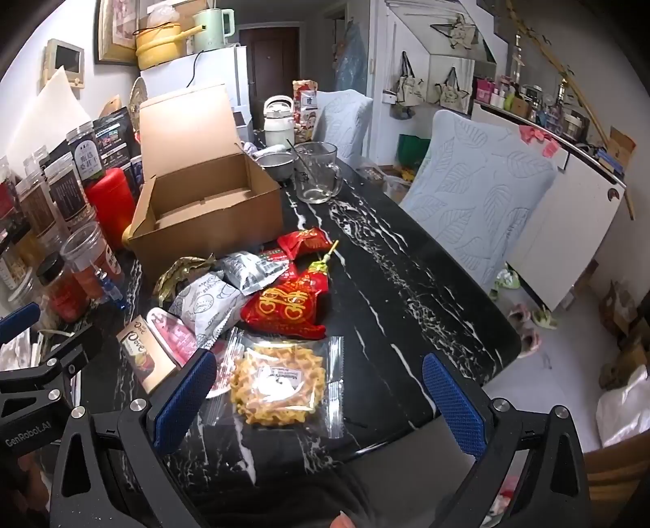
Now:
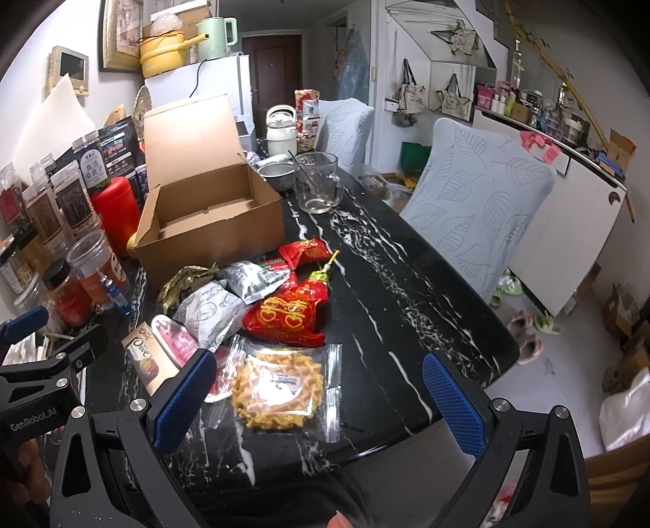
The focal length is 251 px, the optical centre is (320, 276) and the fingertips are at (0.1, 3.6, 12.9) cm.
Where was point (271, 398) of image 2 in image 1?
[271, 393]
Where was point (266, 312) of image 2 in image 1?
[265, 304]
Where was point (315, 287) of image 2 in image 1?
[315, 278]
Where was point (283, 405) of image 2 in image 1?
[284, 400]
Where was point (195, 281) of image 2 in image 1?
[191, 272]
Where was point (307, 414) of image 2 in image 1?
[309, 409]
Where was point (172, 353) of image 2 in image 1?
[168, 347]
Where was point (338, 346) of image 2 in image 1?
[339, 338]
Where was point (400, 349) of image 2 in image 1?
[402, 341]
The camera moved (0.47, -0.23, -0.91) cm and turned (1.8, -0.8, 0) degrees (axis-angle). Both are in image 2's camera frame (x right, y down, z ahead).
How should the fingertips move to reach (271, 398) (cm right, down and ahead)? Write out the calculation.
Same point in image 1: (271, 393)
Lens distortion: too large to triangulate
Estimated depth ≈ 20.6 cm
Right of the camera ≈ -4.5 cm
Down from the camera ≈ 11.1 cm
Offset = (right, down, depth) − fingertips = (-4.5, 11.1, 20.6) − (0.1, 3.6, 12.9) = (-4.6, 7.5, 7.7) cm
If I closed now, would that point be between the fingertips? no
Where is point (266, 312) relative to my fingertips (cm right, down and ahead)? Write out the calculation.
Same point in image 1: (265, 304)
Lens distortion: small
Corrected for the turn = (265, 304) rotated by (-1.8, 0.8, 0) degrees = (268, 312)
Shift in x = 268 − 266 = 2 px, too small to triangulate
Estimated depth ≈ 27.2 cm
Right of the camera ≈ -6.0 cm
Down from the camera ≈ 4.0 cm
Offset = (right, down, depth) − fingertips = (-6.0, 4.0, 27.2) − (0.1, 3.6, 12.9) = (-6.1, 0.4, 14.3) cm
If I closed now, would that point be between the fingertips? no
